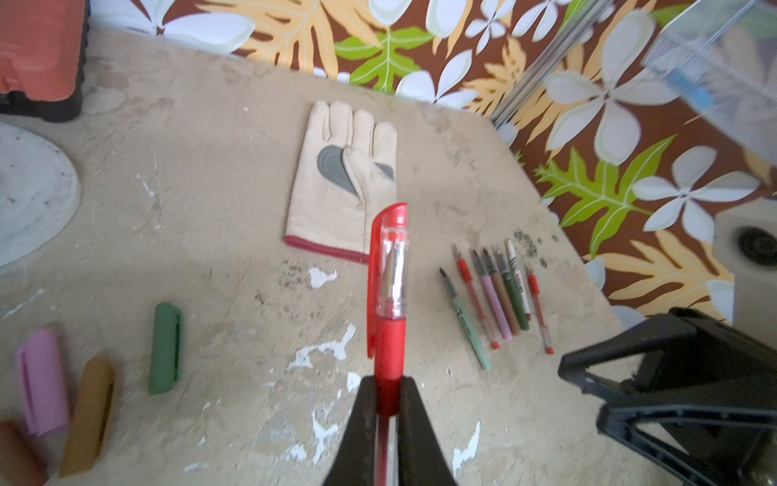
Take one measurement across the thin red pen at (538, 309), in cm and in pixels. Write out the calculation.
Real size ≈ 13.4 cm
Opposite edges: (528, 265), (550, 354)
Size in the image = sqrt((550 - 528)^2 + (354 - 265)^2) = 92 px
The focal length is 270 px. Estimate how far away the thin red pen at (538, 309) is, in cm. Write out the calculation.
Distance from the camera = focal length * real size / size in the image = 270 * 13.4 / 92 = 39.3 cm
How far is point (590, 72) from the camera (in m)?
0.581
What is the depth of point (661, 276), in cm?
50.8
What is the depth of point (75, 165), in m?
0.227
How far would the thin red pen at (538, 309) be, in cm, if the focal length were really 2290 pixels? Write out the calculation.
Distance from the camera = focal length * real size / size in the image = 2290 * 13.4 / 92 = 333.5 cm
